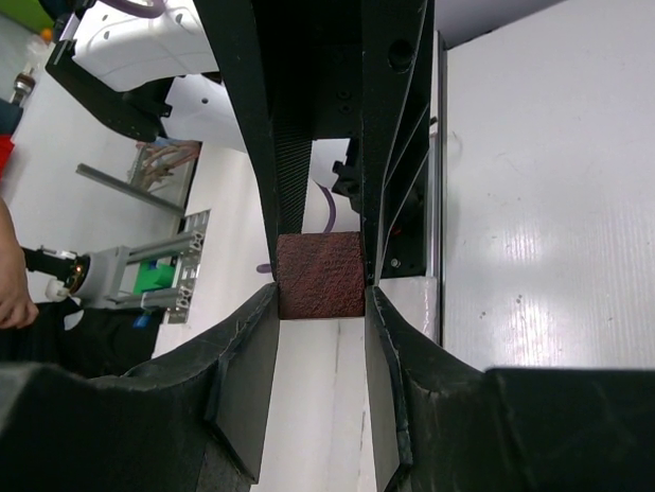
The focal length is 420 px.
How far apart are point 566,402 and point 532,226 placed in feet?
1.552

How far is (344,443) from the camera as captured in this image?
0.510 m

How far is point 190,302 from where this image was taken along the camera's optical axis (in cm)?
82.7

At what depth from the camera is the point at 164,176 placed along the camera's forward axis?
7.227 feet

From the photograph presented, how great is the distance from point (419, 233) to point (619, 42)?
0.315 metres

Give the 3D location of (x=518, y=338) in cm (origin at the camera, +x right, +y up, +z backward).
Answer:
(19.8, -9.6, -42.4)

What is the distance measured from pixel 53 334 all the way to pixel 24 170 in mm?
1558

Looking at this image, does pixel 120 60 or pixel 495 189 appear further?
pixel 495 189

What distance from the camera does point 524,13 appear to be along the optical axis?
1.927 feet

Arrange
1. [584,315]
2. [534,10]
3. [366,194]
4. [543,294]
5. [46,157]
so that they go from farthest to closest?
[46,157] → [534,10] → [543,294] → [584,315] → [366,194]

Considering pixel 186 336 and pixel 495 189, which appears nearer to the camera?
pixel 495 189

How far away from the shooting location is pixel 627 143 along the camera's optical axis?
1.379ft

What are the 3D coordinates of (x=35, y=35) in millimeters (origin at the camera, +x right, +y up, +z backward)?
(-1662, 1198, -2373)

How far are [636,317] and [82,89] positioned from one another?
1.783ft

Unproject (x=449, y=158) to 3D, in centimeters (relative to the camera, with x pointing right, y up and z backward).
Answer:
(16.4, 11.7, -55.4)

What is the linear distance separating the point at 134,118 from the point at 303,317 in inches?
14.21

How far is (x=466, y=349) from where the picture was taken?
1.491 ft

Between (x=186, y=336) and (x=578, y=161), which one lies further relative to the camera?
(x=186, y=336)

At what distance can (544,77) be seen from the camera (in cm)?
50.7

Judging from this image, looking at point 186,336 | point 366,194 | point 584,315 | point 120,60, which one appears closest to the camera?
point 366,194

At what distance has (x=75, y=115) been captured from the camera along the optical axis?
2.304 meters

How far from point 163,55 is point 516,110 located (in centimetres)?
41.3

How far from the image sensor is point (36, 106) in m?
2.170
